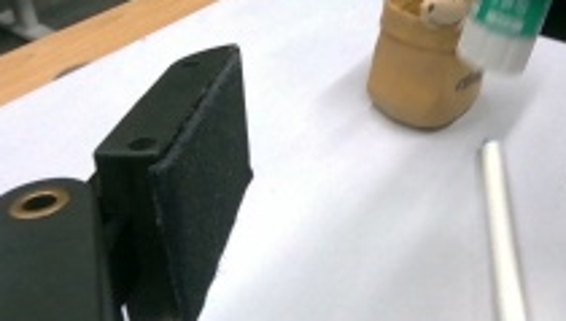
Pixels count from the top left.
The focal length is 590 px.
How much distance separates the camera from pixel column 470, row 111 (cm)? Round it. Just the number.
39
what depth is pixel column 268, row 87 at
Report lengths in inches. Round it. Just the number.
17
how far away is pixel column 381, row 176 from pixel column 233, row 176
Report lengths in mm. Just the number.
251
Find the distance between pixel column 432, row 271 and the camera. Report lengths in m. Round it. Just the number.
0.29
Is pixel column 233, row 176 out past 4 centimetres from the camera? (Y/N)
Y
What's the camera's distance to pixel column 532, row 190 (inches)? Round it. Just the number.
13
